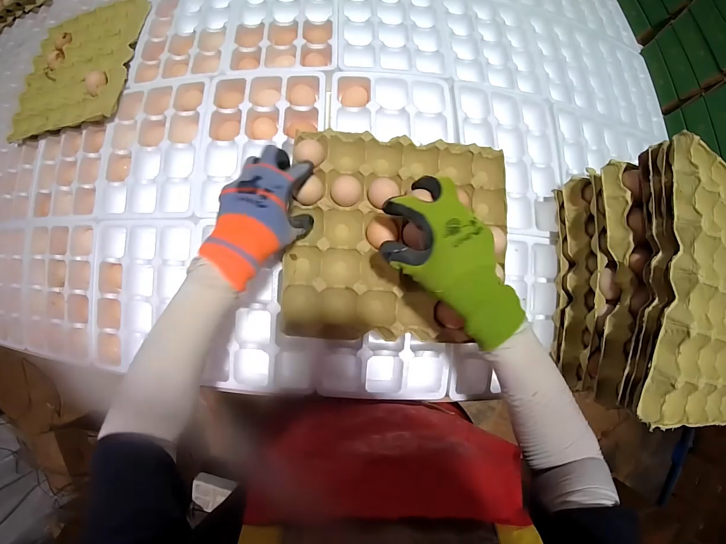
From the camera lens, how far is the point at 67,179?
1.495 ft

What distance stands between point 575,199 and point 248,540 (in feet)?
1.777

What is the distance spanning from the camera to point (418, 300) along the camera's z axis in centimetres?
47.4

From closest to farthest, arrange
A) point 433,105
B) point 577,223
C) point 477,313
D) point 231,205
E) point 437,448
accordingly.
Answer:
point 437,448, point 477,313, point 231,205, point 577,223, point 433,105

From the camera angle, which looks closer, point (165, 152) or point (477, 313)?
point (477, 313)

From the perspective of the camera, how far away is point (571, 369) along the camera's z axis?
434 mm

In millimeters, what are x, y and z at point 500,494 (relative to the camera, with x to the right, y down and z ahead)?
(109, 164, 220)

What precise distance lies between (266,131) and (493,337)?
433mm

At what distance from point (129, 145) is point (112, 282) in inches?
8.92

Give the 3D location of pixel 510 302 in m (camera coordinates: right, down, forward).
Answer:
(0.143, 0.028, 0.327)

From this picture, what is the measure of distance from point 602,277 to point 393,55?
0.450 metres

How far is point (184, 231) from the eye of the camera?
18.65 inches

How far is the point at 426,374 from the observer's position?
0.489 m

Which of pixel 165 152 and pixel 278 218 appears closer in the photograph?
pixel 278 218

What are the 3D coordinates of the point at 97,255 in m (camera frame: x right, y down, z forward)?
(-0.416, -0.028, 0.457)

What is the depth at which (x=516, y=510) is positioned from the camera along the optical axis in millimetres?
202

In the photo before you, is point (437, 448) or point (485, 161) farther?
point (485, 161)

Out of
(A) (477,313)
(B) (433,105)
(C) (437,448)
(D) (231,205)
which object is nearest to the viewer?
(C) (437,448)

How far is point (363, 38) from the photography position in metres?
0.507

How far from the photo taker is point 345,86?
53.4 centimetres

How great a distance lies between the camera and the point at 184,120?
1.576 feet

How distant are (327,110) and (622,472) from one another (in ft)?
6.443

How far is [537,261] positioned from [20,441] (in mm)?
2403
